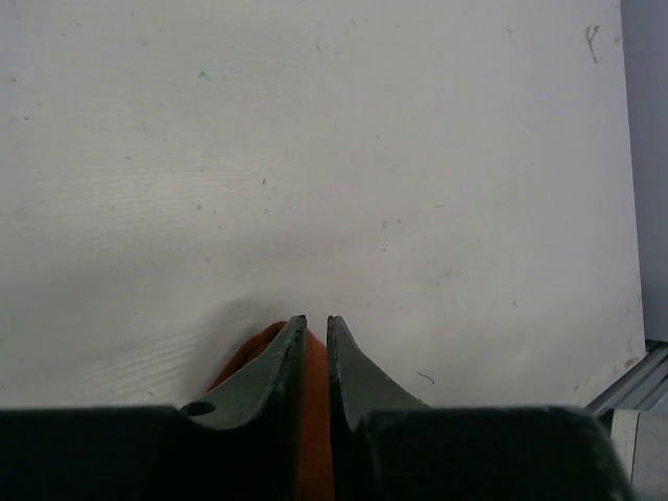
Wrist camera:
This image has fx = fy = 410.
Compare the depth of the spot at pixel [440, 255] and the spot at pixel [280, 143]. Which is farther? the spot at pixel [440, 255]
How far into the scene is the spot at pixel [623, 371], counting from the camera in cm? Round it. 55 cm
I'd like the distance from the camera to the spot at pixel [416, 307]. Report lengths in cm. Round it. 33 cm
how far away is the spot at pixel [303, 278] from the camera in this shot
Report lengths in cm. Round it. 27 cm
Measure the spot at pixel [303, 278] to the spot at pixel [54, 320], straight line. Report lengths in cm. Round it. 14 cm
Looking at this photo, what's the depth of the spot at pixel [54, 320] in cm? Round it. 20 cm
